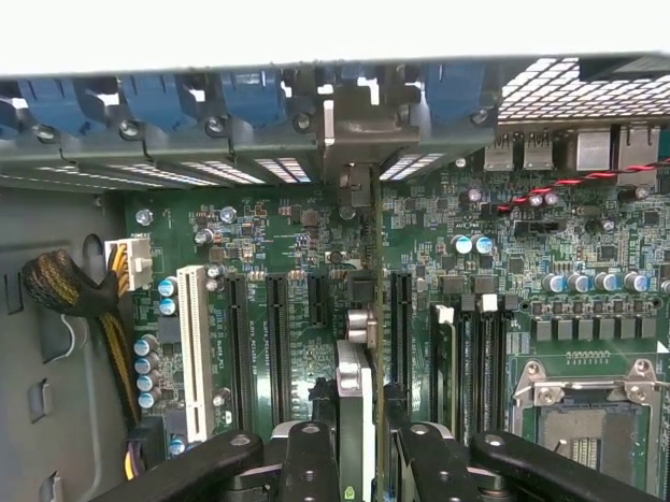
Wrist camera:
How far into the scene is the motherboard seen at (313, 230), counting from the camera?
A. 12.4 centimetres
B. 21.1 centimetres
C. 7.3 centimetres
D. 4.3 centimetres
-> B
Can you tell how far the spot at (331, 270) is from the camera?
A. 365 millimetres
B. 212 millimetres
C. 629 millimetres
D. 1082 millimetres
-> B
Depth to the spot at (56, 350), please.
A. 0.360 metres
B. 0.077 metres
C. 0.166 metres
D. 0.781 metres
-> C
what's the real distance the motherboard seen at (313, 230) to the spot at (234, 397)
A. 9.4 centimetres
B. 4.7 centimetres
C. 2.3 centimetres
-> A
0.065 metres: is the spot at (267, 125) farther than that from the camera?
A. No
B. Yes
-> B
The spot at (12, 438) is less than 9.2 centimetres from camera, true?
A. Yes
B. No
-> B
